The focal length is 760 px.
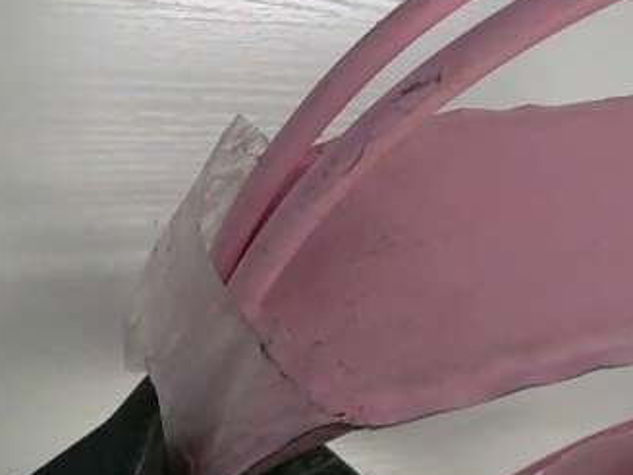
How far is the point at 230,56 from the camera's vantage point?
0.847 ft

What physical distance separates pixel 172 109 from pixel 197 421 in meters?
0.176

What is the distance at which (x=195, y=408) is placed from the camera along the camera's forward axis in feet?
0.304

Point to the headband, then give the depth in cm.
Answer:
(547, 234), 9.6 cm

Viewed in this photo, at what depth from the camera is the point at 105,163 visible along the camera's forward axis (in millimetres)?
244

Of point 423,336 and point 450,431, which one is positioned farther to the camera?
point 450,431

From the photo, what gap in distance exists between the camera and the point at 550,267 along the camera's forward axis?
94 millimetres

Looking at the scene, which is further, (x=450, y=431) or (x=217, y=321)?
(x=450, y=431)

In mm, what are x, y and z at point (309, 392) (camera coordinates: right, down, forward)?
(-1, 18, 88)

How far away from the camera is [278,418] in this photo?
8.8 cm

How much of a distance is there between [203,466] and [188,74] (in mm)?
186

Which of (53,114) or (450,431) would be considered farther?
(450,431)

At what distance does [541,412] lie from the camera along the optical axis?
0.334 meters

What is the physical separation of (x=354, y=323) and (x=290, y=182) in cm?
2.1

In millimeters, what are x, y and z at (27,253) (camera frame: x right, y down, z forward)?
(-94, 5, 237)

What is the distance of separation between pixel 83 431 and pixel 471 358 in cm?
19.7

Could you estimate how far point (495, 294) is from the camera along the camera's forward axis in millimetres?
92

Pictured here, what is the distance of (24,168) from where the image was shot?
234 millimetres
